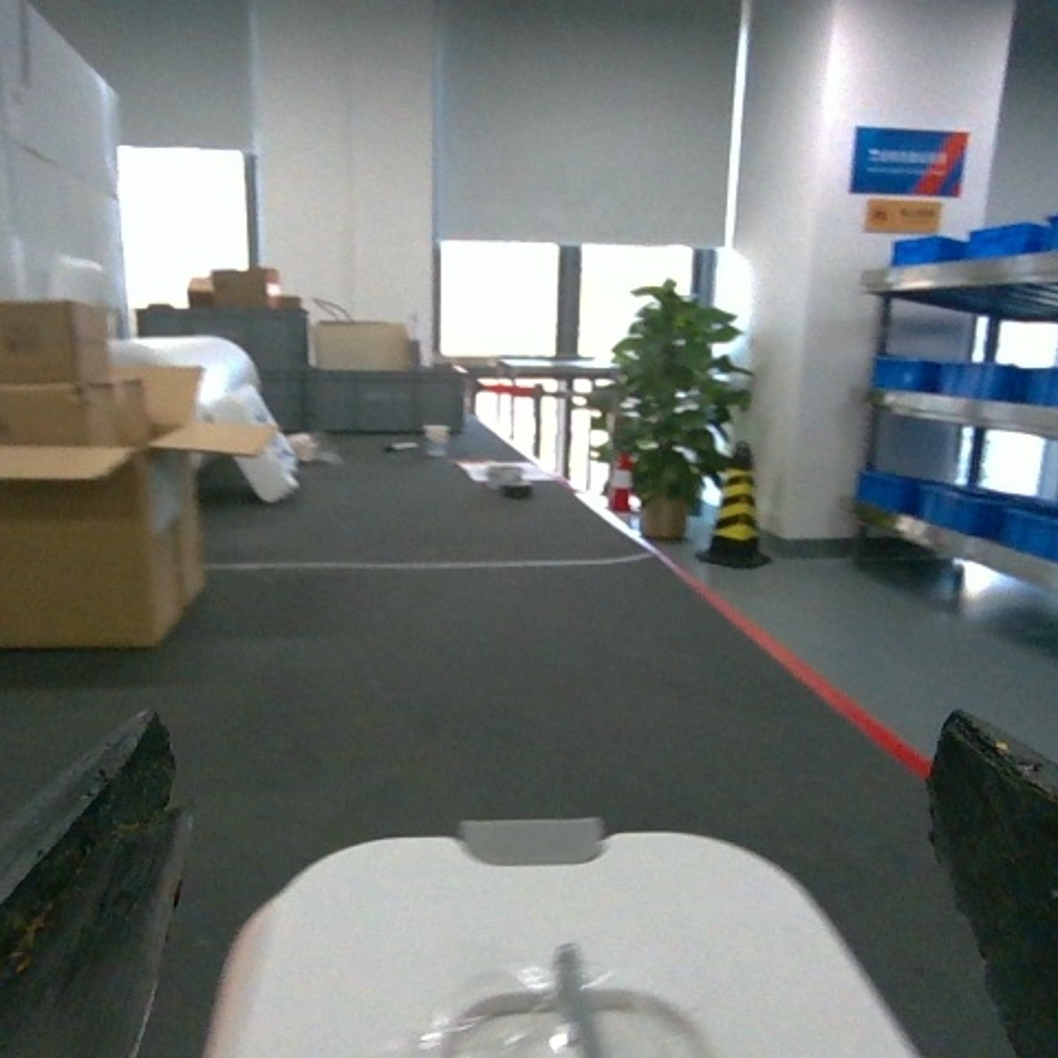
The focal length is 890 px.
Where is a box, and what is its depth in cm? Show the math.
Pixel: (23, 340)
Edges: (39, 303), (39, 382)
Span in the image = 382 - 303 = 79 px
Real span ≈ 9.4 cm
Distance from the camera = focal length · real span / span in the image = 890 · 9.4 / 79 = 105.9 cm
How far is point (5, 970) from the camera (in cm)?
6.7
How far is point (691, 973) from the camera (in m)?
0.33
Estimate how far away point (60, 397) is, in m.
1.03
